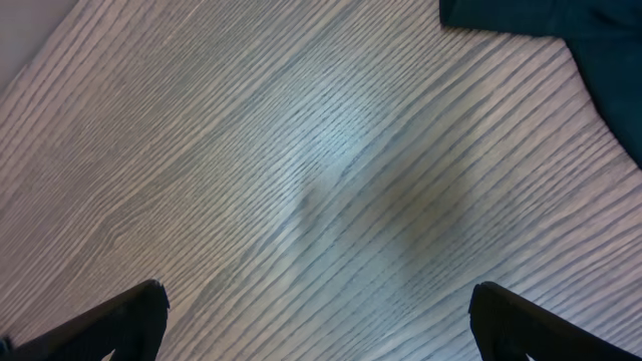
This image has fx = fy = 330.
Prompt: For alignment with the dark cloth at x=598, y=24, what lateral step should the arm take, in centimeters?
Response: right by 18.0 cm

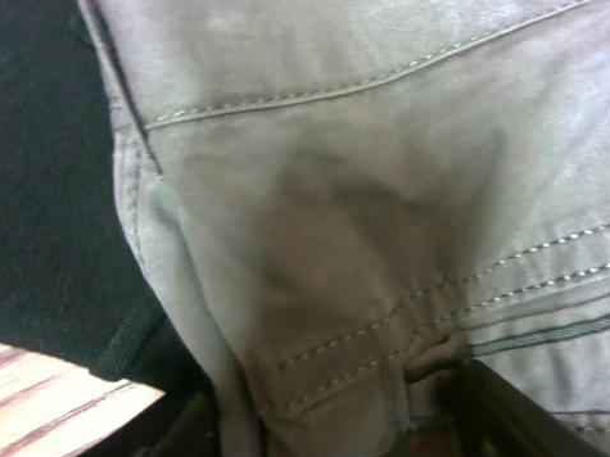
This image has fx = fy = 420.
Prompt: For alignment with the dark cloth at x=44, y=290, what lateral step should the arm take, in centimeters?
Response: left by 7.1 cm

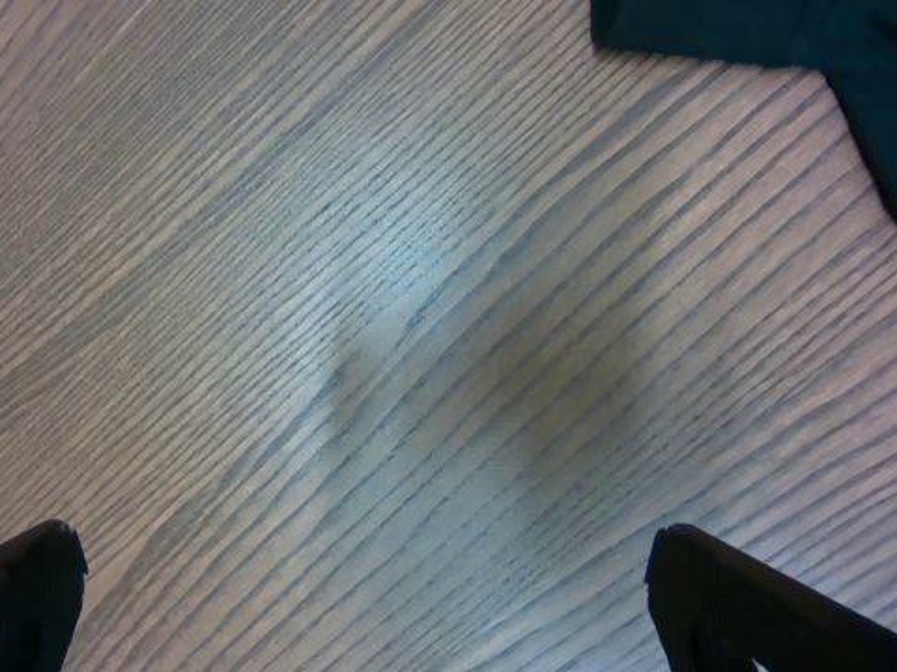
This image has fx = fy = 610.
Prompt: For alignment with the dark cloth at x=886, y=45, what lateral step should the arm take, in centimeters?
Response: right by 18.0 cm

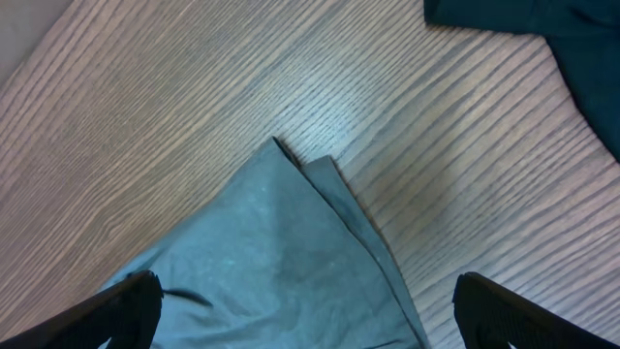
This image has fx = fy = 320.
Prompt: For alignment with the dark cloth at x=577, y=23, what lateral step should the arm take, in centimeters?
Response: right by 17.9 cm

